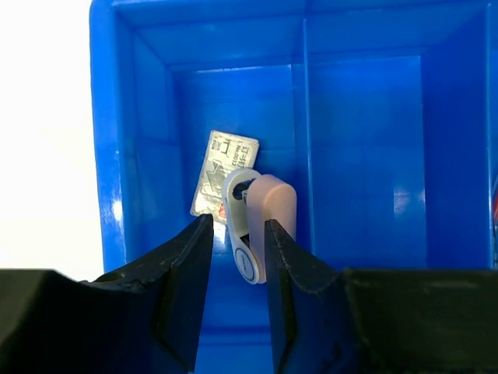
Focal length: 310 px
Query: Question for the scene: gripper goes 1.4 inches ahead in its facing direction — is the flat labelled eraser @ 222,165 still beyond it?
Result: yes
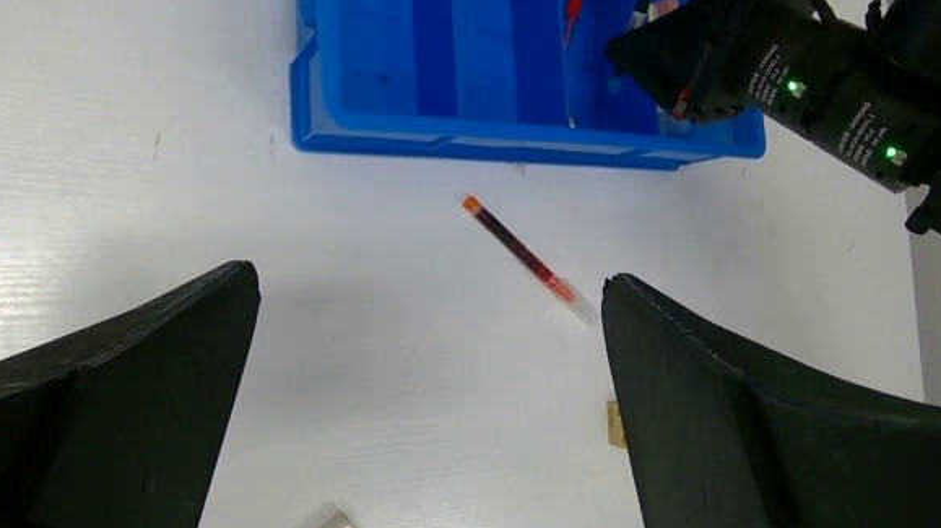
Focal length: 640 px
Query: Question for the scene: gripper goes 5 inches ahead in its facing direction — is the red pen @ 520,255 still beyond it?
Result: yes
